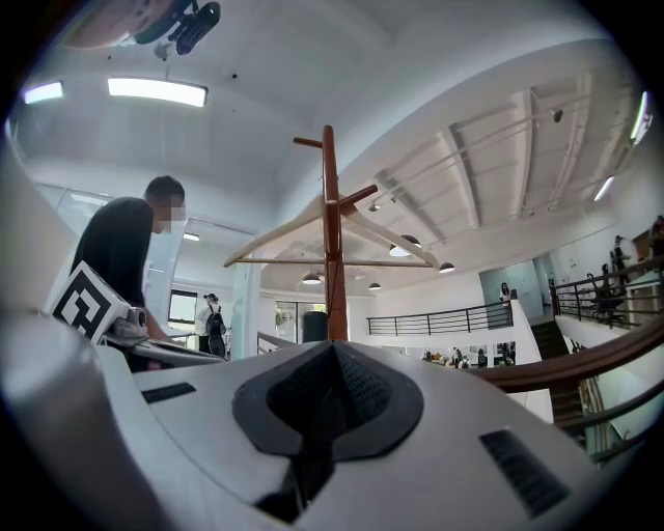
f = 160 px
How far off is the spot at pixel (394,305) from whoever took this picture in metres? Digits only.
6.37

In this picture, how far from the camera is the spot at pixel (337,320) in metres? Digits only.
0.20

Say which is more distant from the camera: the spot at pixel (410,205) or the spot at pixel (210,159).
spot at pixel (410,205)

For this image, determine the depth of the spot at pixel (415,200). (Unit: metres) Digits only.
3.29

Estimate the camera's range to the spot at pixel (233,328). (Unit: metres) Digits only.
2.20

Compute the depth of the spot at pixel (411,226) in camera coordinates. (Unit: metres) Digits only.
4.02

